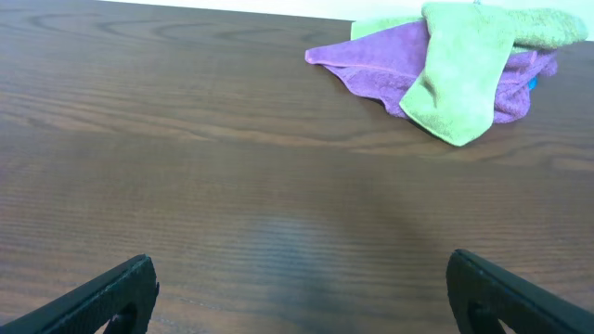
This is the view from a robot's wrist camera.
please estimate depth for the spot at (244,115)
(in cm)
34.5
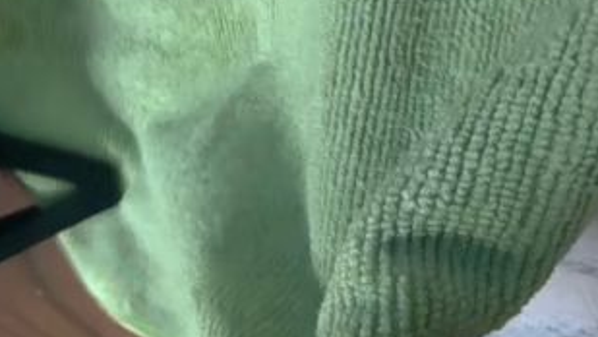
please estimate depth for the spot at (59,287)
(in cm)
28.0
